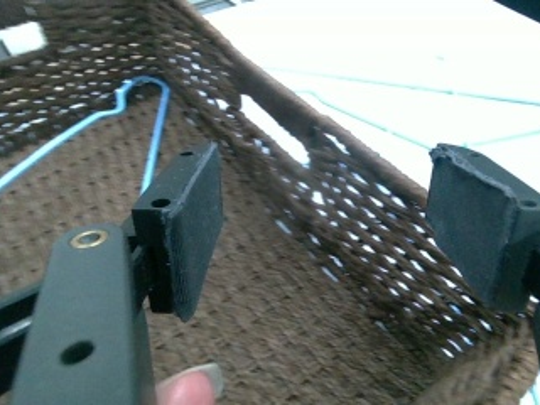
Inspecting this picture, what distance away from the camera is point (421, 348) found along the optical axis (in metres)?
0.226

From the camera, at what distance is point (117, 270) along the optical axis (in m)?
0.067

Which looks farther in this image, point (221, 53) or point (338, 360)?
point (221, 53)

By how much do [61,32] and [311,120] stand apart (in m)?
0.236

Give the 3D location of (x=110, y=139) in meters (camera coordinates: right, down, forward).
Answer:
(-0.143, -0.057, 0.345)

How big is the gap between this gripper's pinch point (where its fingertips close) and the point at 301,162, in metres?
0.139

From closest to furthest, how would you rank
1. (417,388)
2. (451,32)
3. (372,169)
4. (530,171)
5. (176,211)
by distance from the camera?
(176,211), (372,169), (417,388), (530,171), (451,32)

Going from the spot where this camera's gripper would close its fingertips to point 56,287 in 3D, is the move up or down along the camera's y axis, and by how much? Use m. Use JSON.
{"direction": "down", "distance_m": 0.019}

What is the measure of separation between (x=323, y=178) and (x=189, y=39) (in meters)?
0.162

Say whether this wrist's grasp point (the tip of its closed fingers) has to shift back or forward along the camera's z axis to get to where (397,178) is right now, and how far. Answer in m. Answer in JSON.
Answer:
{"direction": "forward", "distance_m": 0.071}

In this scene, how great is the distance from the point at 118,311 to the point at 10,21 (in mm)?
320

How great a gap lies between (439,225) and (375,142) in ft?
0.878

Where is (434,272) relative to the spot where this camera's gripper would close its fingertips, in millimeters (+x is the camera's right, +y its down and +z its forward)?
(71, 41, 76)

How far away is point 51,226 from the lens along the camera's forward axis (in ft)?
0.947

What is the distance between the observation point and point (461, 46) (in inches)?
18.58

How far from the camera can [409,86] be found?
414 mm

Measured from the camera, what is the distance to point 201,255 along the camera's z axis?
0.095 metres

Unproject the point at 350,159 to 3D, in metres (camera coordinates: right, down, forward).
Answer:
(0.045, -0.024, 0.200)

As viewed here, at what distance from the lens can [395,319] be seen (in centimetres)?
23.5

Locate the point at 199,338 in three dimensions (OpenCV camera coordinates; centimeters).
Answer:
(-4.4, 8.7, 23.9)

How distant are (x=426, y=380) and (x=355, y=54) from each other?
37.5 centimetres

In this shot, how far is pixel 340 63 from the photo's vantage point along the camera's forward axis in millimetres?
438

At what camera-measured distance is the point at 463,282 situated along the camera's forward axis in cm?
17.0

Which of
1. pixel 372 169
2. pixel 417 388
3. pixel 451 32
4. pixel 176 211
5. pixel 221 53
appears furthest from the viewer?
pixel 451 32

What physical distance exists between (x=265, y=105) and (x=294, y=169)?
0.047 metres

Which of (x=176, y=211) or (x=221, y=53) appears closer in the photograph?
(x=176, y=211)
